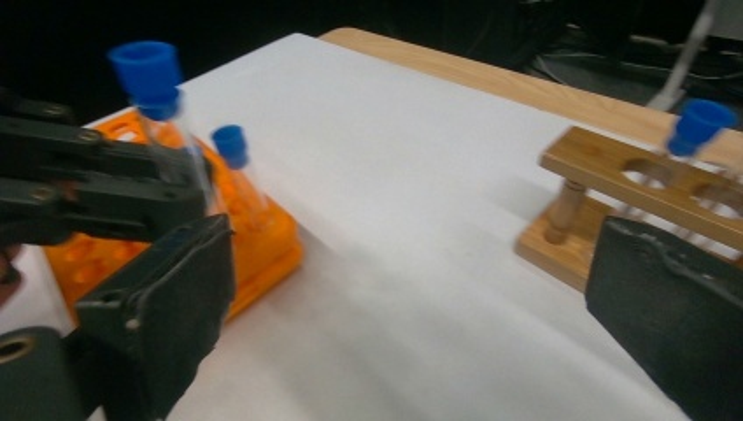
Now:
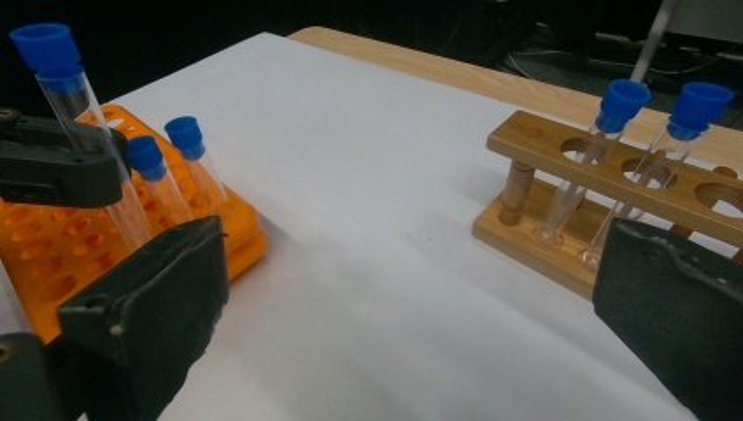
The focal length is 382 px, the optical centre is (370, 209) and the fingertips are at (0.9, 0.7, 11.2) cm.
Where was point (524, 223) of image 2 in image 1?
[571, 242]
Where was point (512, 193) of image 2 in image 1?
[561, 212]
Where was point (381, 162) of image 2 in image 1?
[418, 172]
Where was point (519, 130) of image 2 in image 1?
[575, 148]
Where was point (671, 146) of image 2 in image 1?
out of view
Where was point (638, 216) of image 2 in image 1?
[705, 244]
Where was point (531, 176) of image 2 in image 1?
[583, 194]
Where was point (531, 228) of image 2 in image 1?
[578, 248]
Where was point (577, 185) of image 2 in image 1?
[635, 207]
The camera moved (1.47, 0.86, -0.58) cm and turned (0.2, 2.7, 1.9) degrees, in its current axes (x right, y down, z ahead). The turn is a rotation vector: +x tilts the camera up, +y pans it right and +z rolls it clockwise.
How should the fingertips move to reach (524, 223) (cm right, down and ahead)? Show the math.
Same point in image 1: (571, 242)
Lens distortion: small
With the camera's turn undone = (571, 242) rotated by (-0.2, -2.7, -1.9) degrees = (550, 236)
Parallax in x = 550 - 524 = 26 px
Pixels from centre = 550 - 370 = 180 px
Depth = (focal length · move right - pixels from centre · move ahead) / parallax = (382 · 1.47 - 180 · (-0.58)) / 26 = (561.54 - (-104.4)) / 26 = 665.94 / 26 = 25.6 cm
Right of the camera = (x - centre x) · depth / focal length = (524 - 370) · 25.6 / 382 = 10.3 cm
Down from the camera = (y - centre y) · depth / focal length = (223 - 209) · 25.6 / 382 = 0.9 cm
Offset = (right, down, depth) - fingertips = (10.3, 0.9, 25.6) - (0.9, 0.7, 11.2) = (9.4, 0.2, 14.4) cm
Is that point where the fingertips would close? no
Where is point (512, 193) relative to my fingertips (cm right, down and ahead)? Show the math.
Same point in image 1: (561, 212)
Lens distortion: small
With the camera's turn undone = (561, 212) rotated by (-0.2, -2.7, -1.9) degrees = (539, 207)
Parallax in x = 539 - 512 = 27 px
Pixels from centre = 539 - 370 = 169 px
Depth = (focal length · move right - pixels from centre · move ahead) / parallax = (382 · 1.47 - 169 · (-0.58)) / 27 = (561.54 - (-98.02)) / 27 = 659.56 / 27 = 24.4 cm
Right of the camera = (x - centre x) · depth / focal length = (512 - 370) · 24.4 / 382 = 9.1 cm
Down from the camera = (y - centre y) · depth / focal length = (193 - 209) · 24.4 / 382 = -1.0 cm
Offset = (right, down, depth) - fingertips = (9.1, -1.0, 24.4) - (0.9, 0.7, 11.2) = (8.2, -1.7, 13.2) cm
Is that point where the fingertips would close? no
